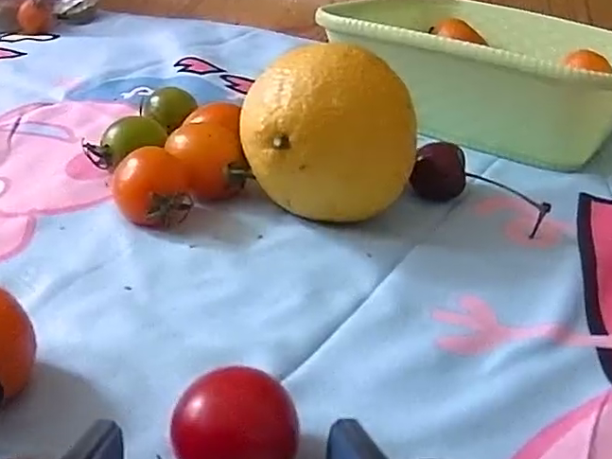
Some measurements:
Question: Rotate the picture 270 degrees clockwise. Does the red tomato near [236, 429] end up below or above the yellow fruit near [330, 121]?
A) below
B) above
Answer: A

Question: Scanned at equal distance, which of the red tomato near [236, 429] or the yellow fruit near [330, 121] would fill fewer pixels of a time-of-flight sensor's image?
A) the yellow fruit
B) the red tomato
Answer: B

Question: If the robot pushed the yellow fruit near [330, 121] sideways toward the red tomato near [236, 429], would it push to the left or right, as seen by the camera?
A) right
B) left
Answer: B

Question: Would it be wrong to call the red tomato near [236, 429] the larger one compared with the yellow fruit near [330, 121]?
A) yes
B) no
Answer: A

Question: Would the yellow fruit near [330, 121] need a longer hook than the red tomato near [236, 429] to pull it in to the camera?
A) yes
B) no
Answer: A

